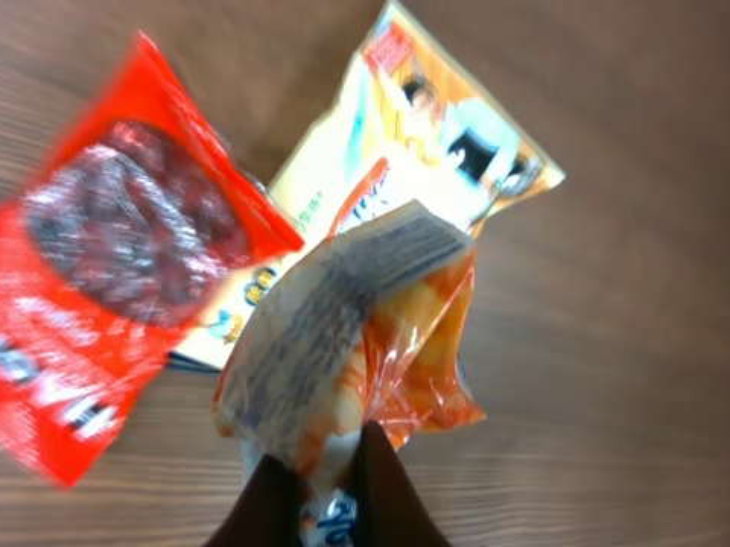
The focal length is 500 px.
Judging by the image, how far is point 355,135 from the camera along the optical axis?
25.2 cm

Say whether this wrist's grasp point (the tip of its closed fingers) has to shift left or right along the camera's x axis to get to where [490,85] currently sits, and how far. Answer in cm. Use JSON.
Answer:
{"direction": "right", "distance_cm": 8.7}

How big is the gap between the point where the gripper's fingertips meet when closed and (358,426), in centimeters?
1.6

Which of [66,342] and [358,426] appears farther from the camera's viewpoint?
[66,342]

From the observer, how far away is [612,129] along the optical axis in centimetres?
39.3

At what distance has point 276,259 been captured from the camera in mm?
236

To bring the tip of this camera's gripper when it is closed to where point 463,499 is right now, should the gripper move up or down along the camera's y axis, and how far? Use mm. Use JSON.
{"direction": "down", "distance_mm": 151}

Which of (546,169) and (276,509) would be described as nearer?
(276,509)

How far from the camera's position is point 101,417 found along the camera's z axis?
216 mm

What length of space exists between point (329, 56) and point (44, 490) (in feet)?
0.88

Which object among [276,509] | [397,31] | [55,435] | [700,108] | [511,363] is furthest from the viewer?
[700,108]

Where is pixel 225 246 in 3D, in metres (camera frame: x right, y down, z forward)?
(-0.061, -0.012, 0.213)

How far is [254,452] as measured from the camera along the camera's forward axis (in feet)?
0.27

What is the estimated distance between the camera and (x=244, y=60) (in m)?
0.24

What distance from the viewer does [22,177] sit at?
20.2 centimetres

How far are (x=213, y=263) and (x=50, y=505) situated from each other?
0.515 feet

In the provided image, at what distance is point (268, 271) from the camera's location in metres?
0.24

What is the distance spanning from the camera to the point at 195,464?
0.28 metres

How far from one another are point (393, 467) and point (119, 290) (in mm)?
166

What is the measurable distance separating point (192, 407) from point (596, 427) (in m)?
0.39

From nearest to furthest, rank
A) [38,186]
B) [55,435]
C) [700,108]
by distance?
[38,186] < [55,435] < [700,108]

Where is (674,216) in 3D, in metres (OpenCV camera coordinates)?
(0.281, -0.052, 0.466)

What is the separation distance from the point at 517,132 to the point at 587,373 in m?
0.27

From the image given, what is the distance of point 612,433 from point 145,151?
50.2cm

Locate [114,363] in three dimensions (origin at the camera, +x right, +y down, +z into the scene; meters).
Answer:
(-0.111, 0.040, 0.210)

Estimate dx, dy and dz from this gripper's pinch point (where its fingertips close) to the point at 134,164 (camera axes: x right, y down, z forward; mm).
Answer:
(-84, -77, 95)

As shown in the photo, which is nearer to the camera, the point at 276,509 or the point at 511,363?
the point at 276,509
